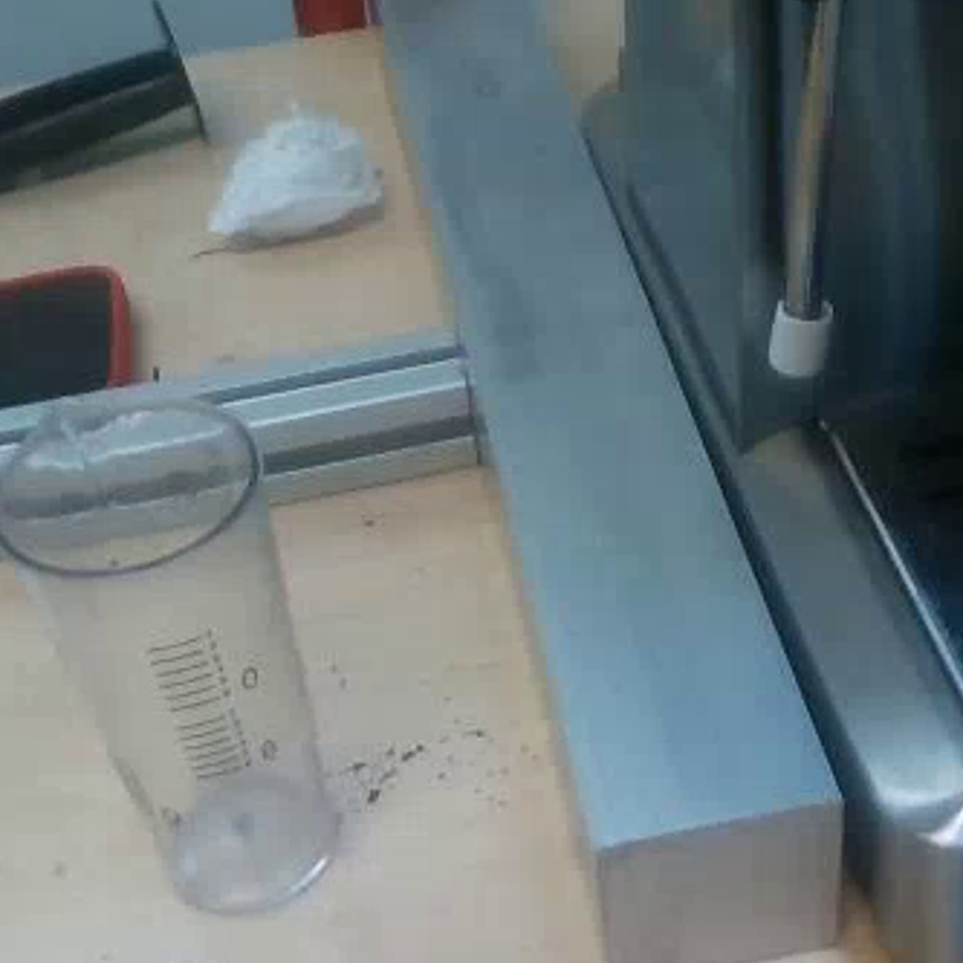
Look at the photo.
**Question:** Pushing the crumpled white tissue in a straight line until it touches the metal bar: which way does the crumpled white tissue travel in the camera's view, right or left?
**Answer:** right

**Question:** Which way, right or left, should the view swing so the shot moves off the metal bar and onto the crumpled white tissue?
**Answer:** left

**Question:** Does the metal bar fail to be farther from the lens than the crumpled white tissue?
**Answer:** yes

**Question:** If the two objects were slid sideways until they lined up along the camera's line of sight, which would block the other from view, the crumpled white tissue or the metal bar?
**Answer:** the metal bar

